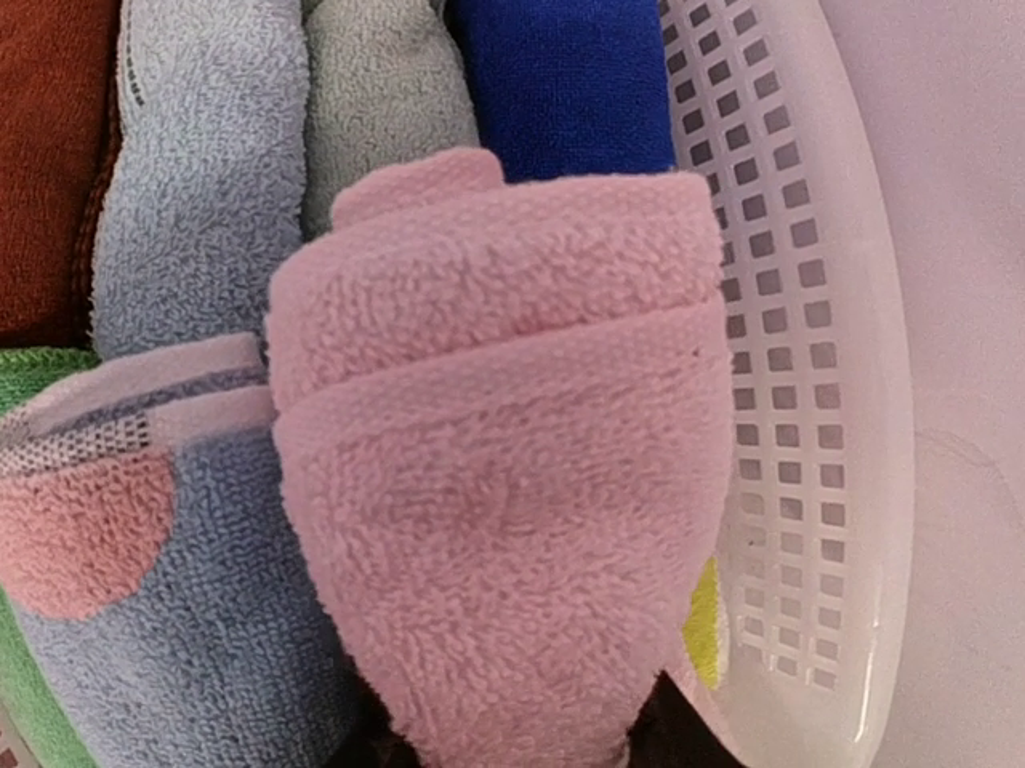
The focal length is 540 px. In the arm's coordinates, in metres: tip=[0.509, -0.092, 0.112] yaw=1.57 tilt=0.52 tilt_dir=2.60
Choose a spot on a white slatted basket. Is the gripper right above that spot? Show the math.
White slatted basket: pixel (801, 320)
Going straight down, the gripper lands at: (529, 671)
Offset right in the picture ≈ 0.076 m
Offset up in the picture ≈ 0.069 m
Picture right, in the arm's axes = (cos(yaw), sin(yaw)) = (cos(1.57), sin(1.57)) = (0.001, 1.000)
Picture up, in the arm's axes = (-sin(yaw), cos(yaw)) = (-1.000, 0.001)
Move = offset right · picture right + offset up · picture up = 0.076 · (0.001, 1.000) + 0.069 · (-1.000, 0.001) = (-0.069, 0.076) m
Goal = tip + move = (0.509, -0.092) + (-0.069, 0.076) = (0.440, -0.016) m
Distance to move = √((-0.069)² + 0.076²) = 0.103 m
Lined up (within 0.02 m)? 0.103 ≥ 0.02, so no
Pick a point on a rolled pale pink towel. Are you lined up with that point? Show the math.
Rolled pale pink towel: pixel (497, 528)
Going straight down, the gripper lands at: (529, 671)
Offset right in the picture ≈ -0.013 m
Offset up in the picture ≈ 0.037 m
Picture right, in the arm's axes = (cos(yaw), sin(yaw)) = (cos(1.57), sin(1.57)) = (0.001, 1.000)
Picture up, in the arm's axes = (-sin(yaw), cos(yaw)) = (-1.000, 0.001)
Move = offset right · picture right + offset up · picture up = -0.013 · (0.001, 1.000) + 0.037 · (-1.000, 0.001) = (-0.037, -0.013) m
Goal = tip + move = (0.509, -0.092) + (-0.037, -0.013) = (0.472, -0.105) m
Distance to move = √((-0.037)² + (-0.013)²) = 0.039 m
Lined up (within 0.02 m)? 0.039 ≥ 0.02, so no
